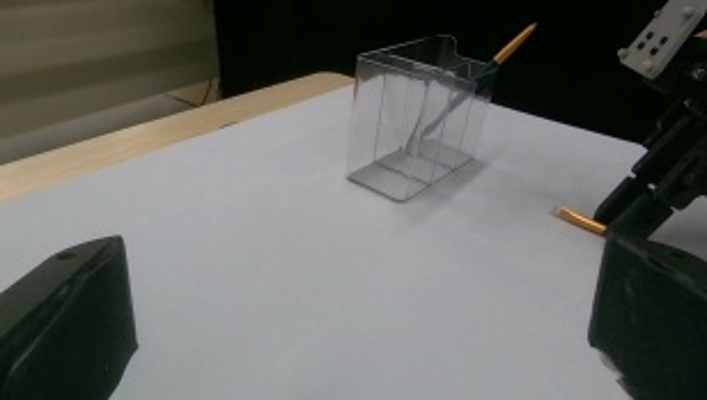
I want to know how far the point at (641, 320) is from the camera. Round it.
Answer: 4in
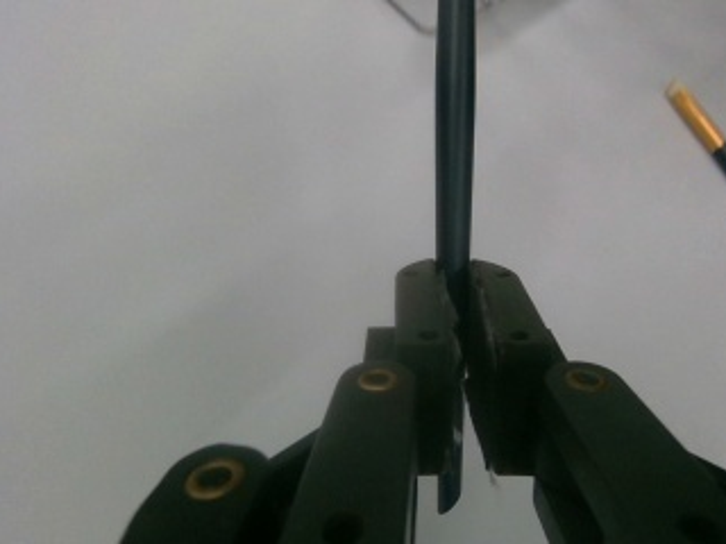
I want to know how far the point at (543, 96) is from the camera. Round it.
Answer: 9in
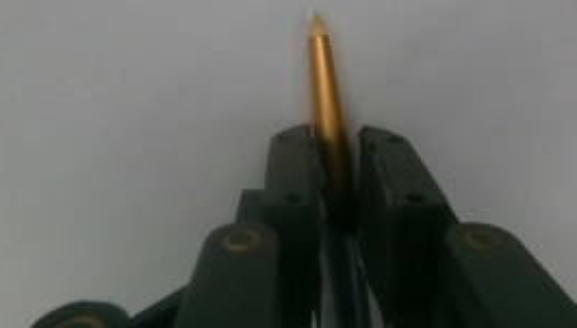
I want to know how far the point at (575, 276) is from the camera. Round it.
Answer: 4in
